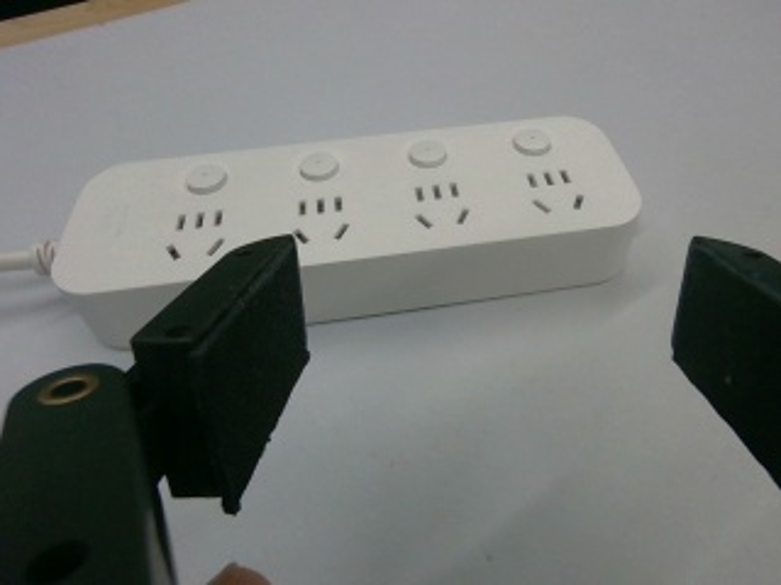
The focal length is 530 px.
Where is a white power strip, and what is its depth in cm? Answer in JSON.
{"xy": [445, 215], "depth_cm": 18.6}
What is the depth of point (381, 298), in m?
0.190
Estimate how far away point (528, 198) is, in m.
0.191
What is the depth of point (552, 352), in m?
0.190
